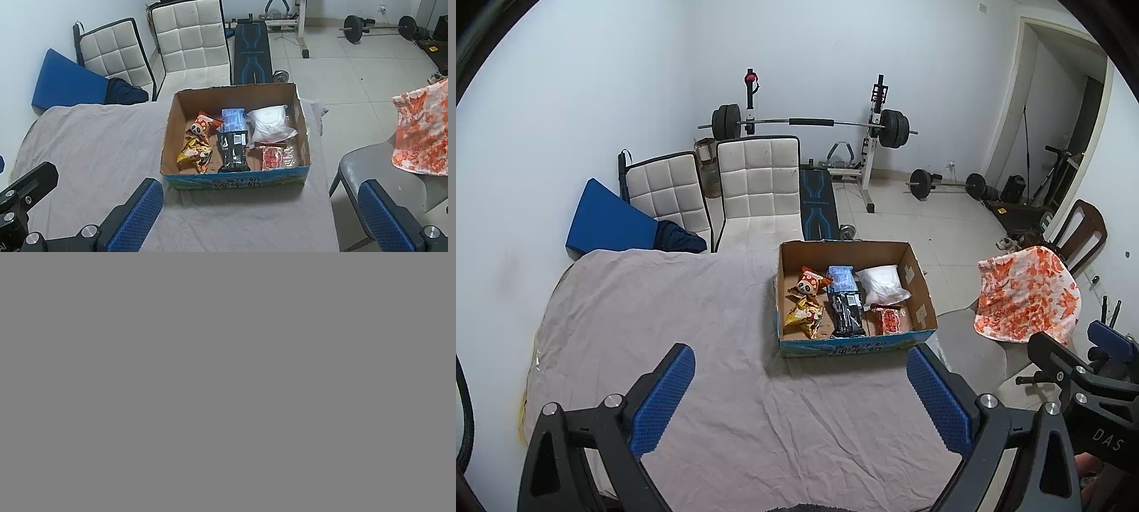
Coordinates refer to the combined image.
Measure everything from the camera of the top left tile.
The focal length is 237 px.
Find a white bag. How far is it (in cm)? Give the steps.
Position in the image: (271, 123)
Edges: (267, 107), (274, 143)
Apparent size = sqrt((274 - 267)^2 + (143 - 107)^2) = 37 px
Real size: about 10.2 cm
Depth = focal length * real size / apparent size = 237 * 10.2 / 37 = 65.3 cm
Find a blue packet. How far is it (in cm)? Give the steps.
Position in the image: (233, 118)
Edges: (223, 120), (246, 120)
Apparent size = 246 - 223 = 23 px
Real size: about 6.6 cm
Depth = focal length * real size / apparent size = 237 * 6.6 / 23 = 68.0 cm
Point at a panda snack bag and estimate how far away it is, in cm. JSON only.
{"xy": [203, 126], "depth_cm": 63.2}
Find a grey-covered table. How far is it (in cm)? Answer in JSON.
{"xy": [101, 136], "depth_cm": 68.1}
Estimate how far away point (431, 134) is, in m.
0.79
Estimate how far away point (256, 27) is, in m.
2.08
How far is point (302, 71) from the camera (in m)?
1.98
